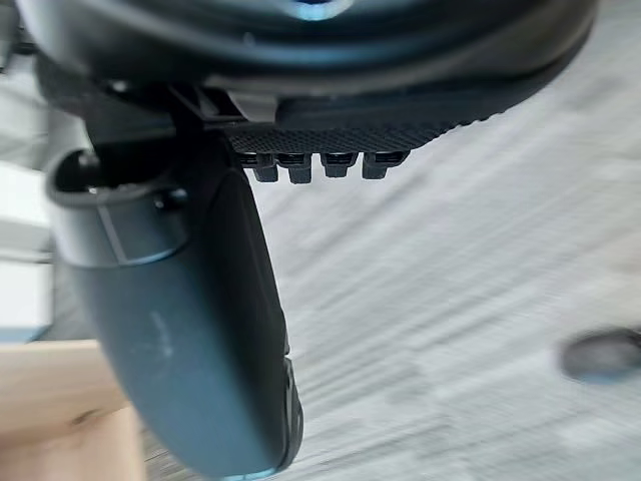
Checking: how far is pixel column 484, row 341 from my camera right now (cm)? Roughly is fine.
55
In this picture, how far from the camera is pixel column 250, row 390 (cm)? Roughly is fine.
6
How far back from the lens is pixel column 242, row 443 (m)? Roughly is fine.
0.07
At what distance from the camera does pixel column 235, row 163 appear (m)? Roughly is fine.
0.06
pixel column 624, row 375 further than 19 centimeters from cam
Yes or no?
yes
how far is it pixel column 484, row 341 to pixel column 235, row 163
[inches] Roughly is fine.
24
